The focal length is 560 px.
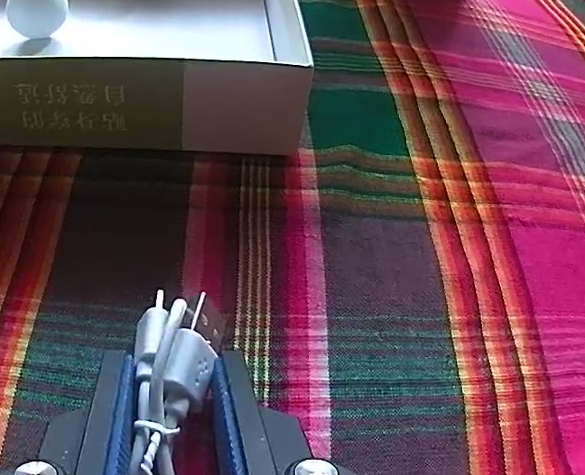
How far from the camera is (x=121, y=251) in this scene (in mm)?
148

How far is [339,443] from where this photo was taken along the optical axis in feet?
0.409

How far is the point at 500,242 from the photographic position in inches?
6.87

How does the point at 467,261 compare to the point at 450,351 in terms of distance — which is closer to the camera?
the point at 450,351

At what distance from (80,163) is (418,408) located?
0.405 feet

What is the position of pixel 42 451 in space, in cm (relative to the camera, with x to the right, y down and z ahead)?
(-4.0, 3.6, 8.0)

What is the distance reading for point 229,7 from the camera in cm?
23.7

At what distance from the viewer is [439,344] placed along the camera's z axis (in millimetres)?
147

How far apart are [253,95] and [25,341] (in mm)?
94

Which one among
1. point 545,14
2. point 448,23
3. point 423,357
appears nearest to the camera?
point 423,357

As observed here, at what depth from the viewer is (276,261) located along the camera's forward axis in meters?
0.155

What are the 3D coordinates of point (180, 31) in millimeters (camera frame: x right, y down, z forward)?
(-45, -87, 220)

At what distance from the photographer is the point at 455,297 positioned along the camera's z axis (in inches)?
6.19

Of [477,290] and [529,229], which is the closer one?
[477,290]

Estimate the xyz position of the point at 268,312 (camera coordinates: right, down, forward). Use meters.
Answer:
(-0.006, 0.019, 0.144)

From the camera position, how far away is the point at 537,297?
6.41 inches

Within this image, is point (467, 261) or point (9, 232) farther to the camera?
point (467, 261)

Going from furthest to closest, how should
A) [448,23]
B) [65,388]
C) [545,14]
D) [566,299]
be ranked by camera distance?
[545,14] → [448,23] → [566,299] → [65,388]

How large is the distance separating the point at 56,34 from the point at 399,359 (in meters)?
0.185

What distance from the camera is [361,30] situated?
24.7 centimetres

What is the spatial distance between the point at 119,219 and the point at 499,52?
209 mm

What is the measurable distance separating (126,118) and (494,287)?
0.123 meters
